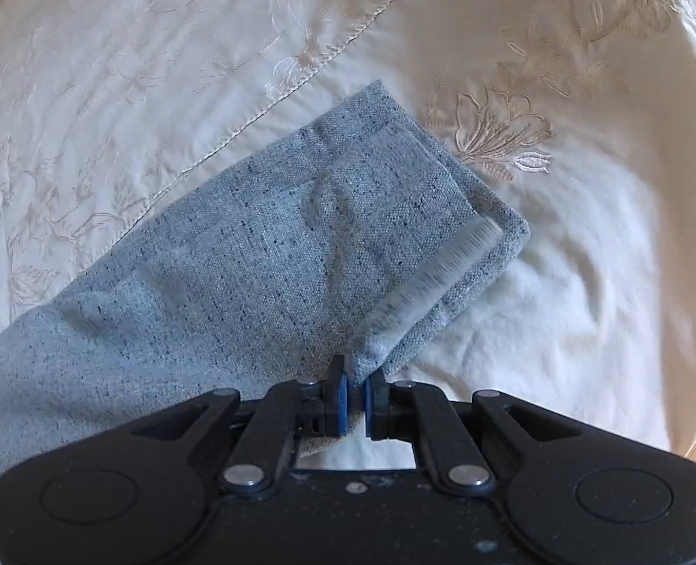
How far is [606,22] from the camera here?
136 mm

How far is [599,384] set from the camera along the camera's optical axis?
0.151 metres

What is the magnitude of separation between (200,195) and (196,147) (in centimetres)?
6.3

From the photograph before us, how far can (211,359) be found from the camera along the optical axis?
6.82 inches

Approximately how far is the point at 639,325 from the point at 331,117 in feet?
0.689

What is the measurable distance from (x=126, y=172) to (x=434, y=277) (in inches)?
9.72

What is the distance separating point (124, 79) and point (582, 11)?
400 mm

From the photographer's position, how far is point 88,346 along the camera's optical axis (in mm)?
186

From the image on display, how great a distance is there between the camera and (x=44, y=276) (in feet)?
0.780

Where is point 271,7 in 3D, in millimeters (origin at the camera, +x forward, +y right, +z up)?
(282, -73, 253)

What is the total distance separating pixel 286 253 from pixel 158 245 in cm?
7.8

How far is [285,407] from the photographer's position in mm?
83

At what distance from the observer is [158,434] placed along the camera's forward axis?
71 millimetres

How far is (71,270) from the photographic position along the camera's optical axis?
0.233m

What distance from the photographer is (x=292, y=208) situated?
18.3cm

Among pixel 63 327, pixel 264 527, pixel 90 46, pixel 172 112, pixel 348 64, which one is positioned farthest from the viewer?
pixel 90 46

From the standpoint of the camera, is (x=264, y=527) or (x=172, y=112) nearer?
(x=264, y=527)

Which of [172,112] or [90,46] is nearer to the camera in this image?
[172,112]

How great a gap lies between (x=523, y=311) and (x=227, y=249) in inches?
5.60

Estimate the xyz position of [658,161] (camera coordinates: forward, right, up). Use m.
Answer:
(0.148, 0.168, 0.064)

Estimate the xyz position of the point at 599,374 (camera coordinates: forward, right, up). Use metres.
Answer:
(0.152, 0.121, -0.045)

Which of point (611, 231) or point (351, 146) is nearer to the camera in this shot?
point (611, 231)

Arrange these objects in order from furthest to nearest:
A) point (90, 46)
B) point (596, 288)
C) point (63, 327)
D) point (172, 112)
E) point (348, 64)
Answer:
1. point (90, 46)
2. point (172, 112)
3. point (348, 64)
4. point (63, 327)
5. point (596, 288)
